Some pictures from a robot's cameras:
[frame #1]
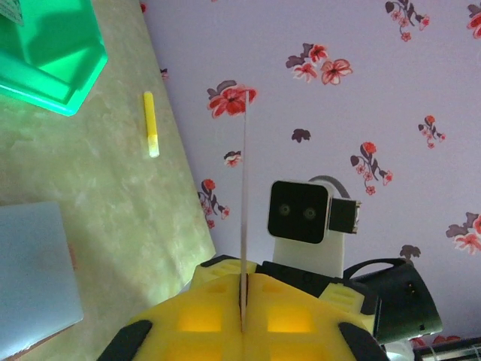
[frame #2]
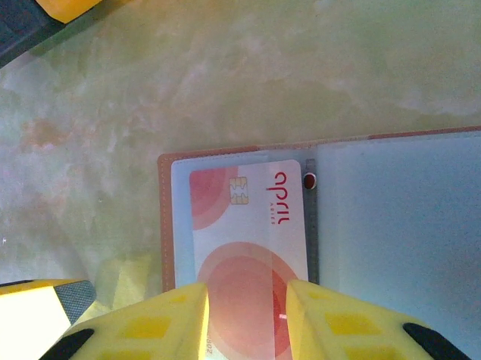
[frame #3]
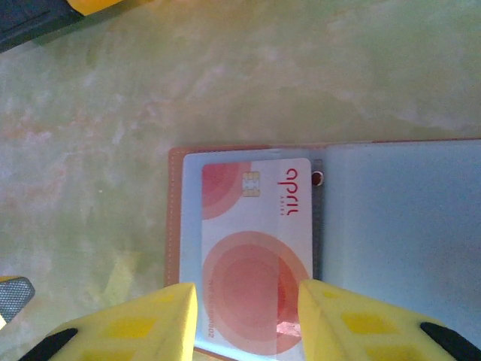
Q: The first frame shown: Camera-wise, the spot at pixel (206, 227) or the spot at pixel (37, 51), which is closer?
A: the spot at pixel (37, 51)
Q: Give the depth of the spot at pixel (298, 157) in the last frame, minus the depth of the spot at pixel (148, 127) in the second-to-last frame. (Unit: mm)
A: -41 millimeters
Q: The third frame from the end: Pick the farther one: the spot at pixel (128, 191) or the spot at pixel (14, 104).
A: the spot at pixel (128, 191)
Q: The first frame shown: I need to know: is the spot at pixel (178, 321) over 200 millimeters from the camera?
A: no
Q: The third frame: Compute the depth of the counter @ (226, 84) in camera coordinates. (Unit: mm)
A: about 153 millimeters
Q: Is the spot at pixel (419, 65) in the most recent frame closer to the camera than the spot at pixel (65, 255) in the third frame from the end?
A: yes
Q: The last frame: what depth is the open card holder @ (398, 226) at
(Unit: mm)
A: about 100 millimeters
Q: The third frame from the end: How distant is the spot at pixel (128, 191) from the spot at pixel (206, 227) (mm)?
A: about 281 millimeters
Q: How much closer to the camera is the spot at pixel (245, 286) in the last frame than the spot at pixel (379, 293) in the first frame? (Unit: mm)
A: 104 millimeters
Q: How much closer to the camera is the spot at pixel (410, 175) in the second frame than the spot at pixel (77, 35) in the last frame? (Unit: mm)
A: 131 millimeters
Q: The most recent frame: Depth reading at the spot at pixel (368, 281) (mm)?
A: about 104 millimeters
